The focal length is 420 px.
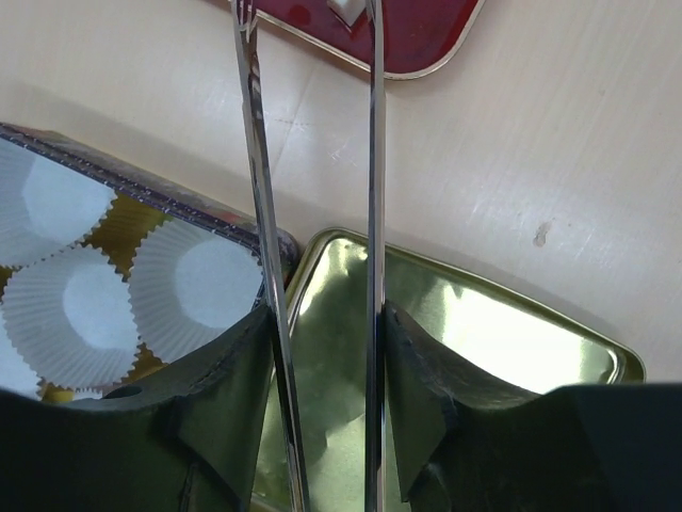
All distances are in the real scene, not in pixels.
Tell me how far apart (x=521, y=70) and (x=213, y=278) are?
0.184m

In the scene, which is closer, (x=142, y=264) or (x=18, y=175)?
(x=142, y=264)

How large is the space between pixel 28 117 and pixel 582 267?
309 mm

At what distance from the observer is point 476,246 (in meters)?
0.212

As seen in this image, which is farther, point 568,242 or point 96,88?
point 96,88

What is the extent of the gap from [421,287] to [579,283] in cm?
7.8

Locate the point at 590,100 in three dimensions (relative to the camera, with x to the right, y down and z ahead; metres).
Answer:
(0.118, -0.075, 0.198)

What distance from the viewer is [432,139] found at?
0.209 m

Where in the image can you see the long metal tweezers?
(373,212)

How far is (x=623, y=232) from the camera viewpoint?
0.666ft

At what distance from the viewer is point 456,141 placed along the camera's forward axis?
0.208m

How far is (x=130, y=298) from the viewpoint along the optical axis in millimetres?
204

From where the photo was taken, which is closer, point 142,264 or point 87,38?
point 142,264

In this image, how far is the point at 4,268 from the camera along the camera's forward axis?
0.713 feet

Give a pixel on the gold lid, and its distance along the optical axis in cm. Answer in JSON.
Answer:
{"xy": [478, 341], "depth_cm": 21.5}

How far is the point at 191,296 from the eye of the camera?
22.1 centimetres

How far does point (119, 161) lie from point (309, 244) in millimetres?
113

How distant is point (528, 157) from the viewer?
0.670ft

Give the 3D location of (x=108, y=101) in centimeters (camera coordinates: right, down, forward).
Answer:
(-12.8, -8.6, 22.8)
